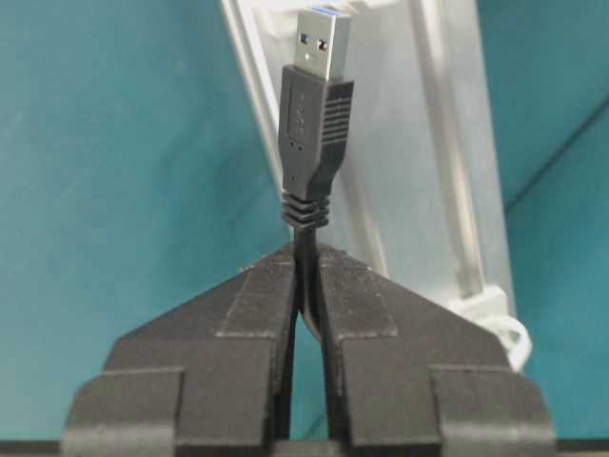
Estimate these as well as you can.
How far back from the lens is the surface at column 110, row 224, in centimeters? 17.8 centimeters
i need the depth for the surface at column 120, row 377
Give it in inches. 3.0 inches
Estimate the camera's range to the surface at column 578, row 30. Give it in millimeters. 195 millimeters
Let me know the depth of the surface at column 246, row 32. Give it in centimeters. 17.3 centimeters
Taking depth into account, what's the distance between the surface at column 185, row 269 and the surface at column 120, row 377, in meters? 0.115 meters
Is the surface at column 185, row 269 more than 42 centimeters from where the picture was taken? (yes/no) No
